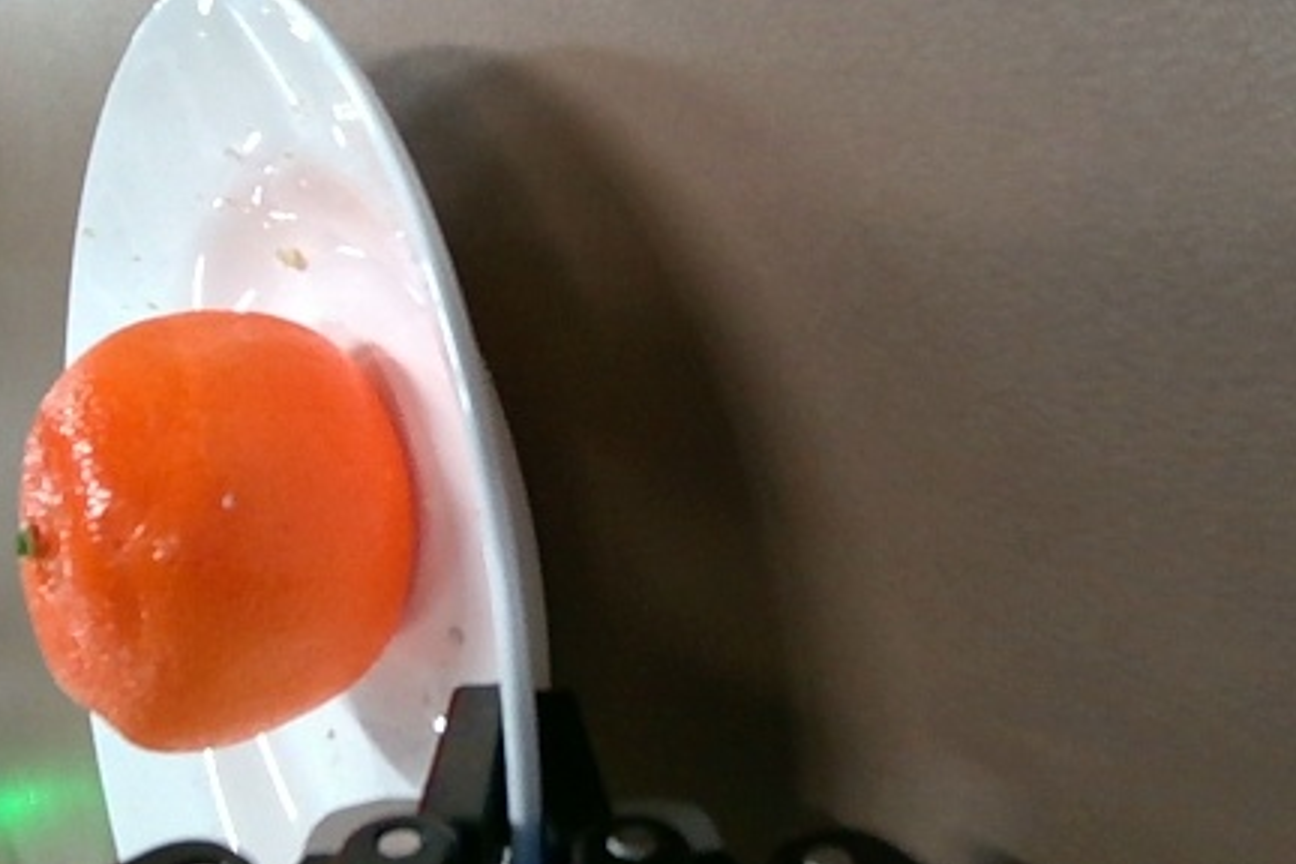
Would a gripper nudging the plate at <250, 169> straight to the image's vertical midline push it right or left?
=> right
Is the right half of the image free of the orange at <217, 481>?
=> yes
